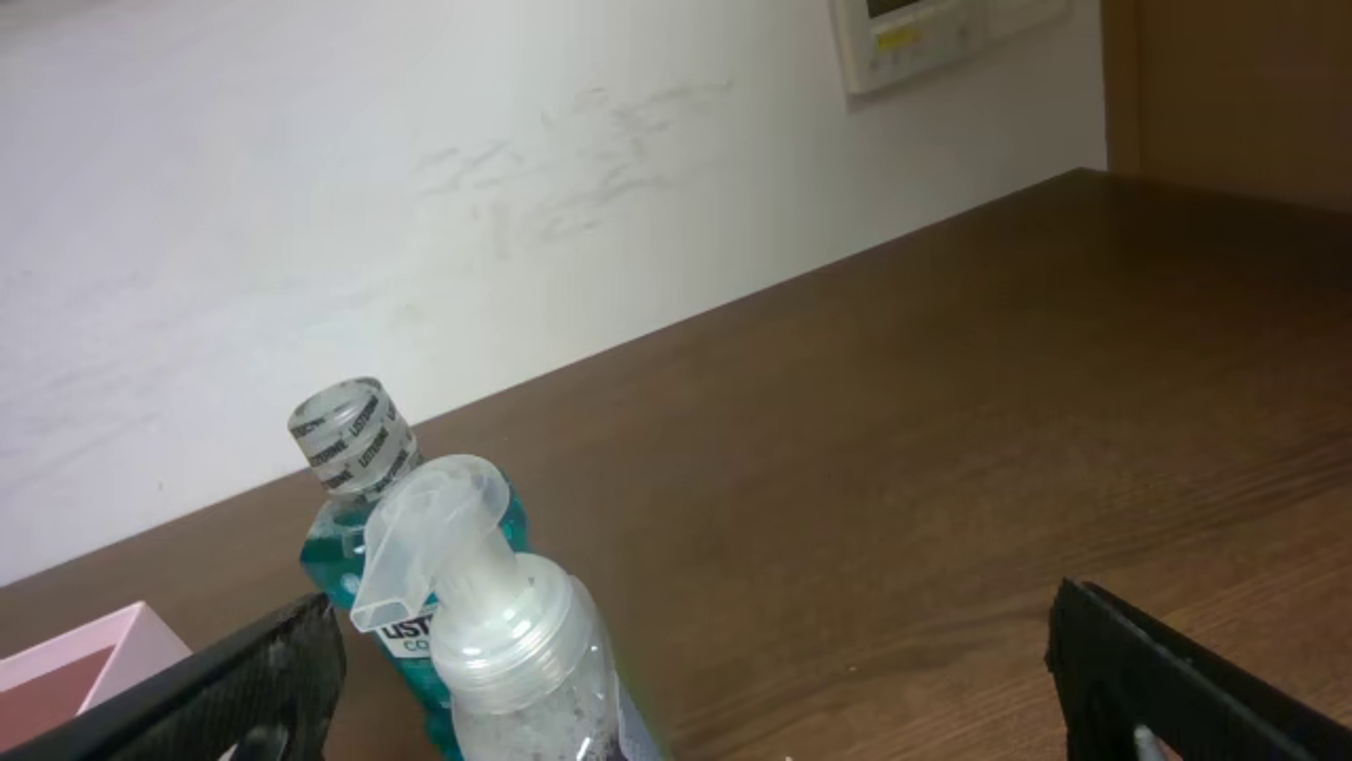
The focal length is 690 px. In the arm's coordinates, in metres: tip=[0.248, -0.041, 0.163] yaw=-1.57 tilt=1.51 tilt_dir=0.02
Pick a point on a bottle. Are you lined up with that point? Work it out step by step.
Bottle: at (349, 430)
Spot straight below the gripper: below the picture
Offset right in the picture ≈ -0.108 m
Offset up in the picture ≈ 0.114 m
Picture right, in the arm's axes = (cos(yaw), sin(yaw)) = (cos(-1.57), sin(-1.57)) = (0.001, -1.000)
Picture up, in the arm's axes = (-sin(yaw), cos(yaw)) = (1.000, 0.001)
Move = offset right · picture right + offset up · picture up = -0.108 · (0.001, -1.000) + 0.114 · (1.000, 0.001) = (0.114, 0.108) m
Goal = tip + move = (0.248, -0.041) + (0.114, 0.108) = (0.362, 0.067) m
Length of the move = √(0.114² + 0.108²) = 0.157 m
Lined up (within 0.02 m)? 0.157 ≥ 0.02, so no
